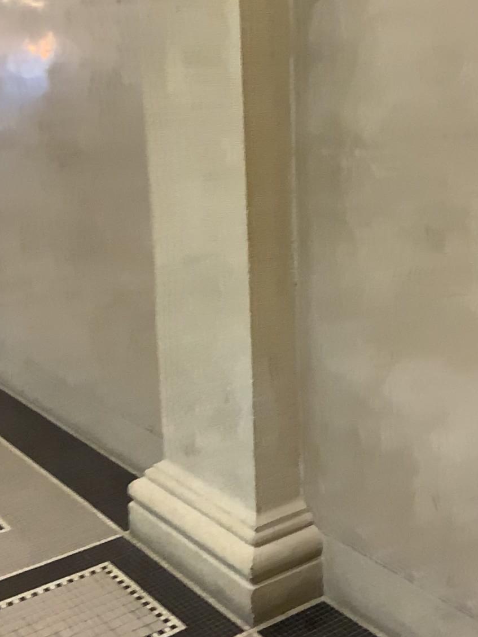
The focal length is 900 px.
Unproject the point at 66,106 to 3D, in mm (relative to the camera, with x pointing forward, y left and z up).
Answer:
(3669, 703, 869)

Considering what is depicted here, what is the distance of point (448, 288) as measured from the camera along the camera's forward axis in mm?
2183

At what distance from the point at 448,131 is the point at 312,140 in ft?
1.62

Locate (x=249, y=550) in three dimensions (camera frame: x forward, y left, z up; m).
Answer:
(2.70, -0.03, -0.68)

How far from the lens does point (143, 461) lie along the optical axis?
12.0ft

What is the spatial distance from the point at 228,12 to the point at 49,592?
1.84m

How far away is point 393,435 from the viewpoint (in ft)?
8.01

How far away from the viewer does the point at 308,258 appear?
102 inches

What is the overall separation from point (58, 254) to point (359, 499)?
1948 millimetres

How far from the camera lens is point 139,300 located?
3460 millimetres

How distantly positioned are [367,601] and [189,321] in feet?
3.24

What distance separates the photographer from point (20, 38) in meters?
3.94

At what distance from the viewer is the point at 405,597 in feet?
8.25

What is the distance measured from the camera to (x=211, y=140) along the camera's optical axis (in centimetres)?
257

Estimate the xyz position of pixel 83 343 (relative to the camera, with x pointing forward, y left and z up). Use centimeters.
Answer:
(392, 67, -10)

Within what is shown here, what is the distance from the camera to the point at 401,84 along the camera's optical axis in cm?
218
